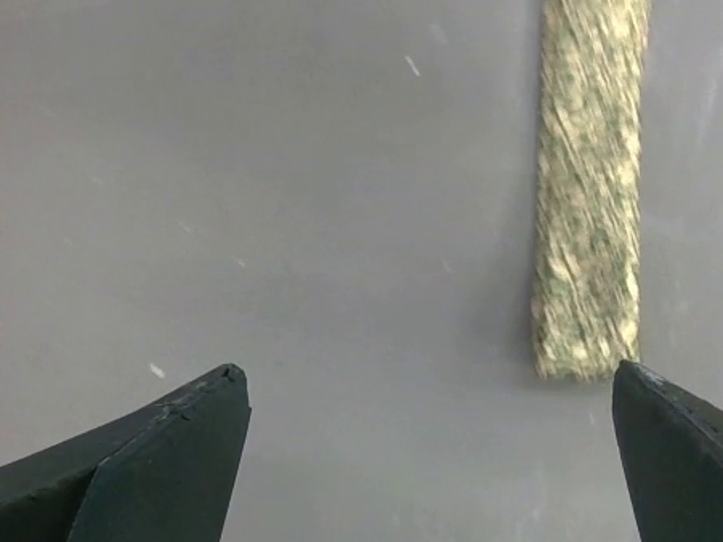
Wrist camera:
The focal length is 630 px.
- The spot at pixel 492,149 is how far from the camera?
- 25.2 cm
- Report the point-to-point distance between the spot at pixel 385,140 and the spot at pixel 492,149.
- 4.4 cm
- Q: distance between the spot at pixel 331,61 and the spot at pixel 383,188?
- 5.7 cm
